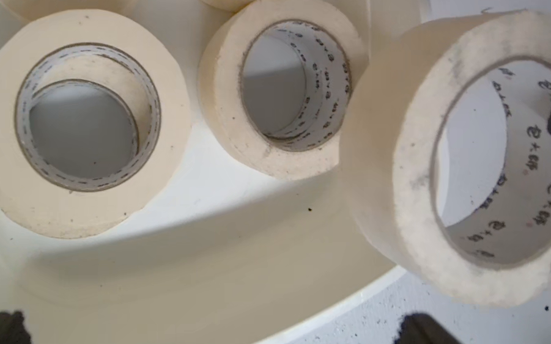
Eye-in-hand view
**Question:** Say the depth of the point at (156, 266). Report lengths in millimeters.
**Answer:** 318 millimeters, roughly.

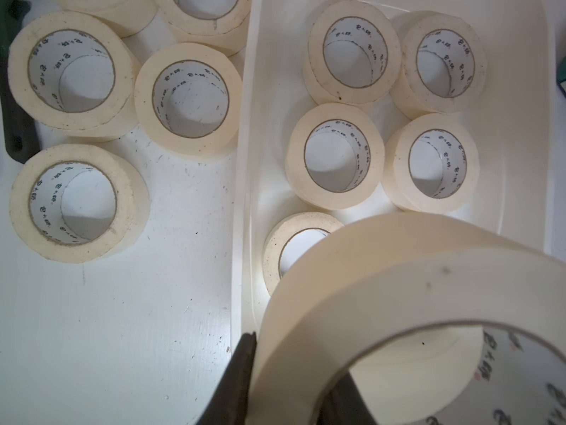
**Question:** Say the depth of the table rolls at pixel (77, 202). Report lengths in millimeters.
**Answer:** 278 millimeters, roughly.

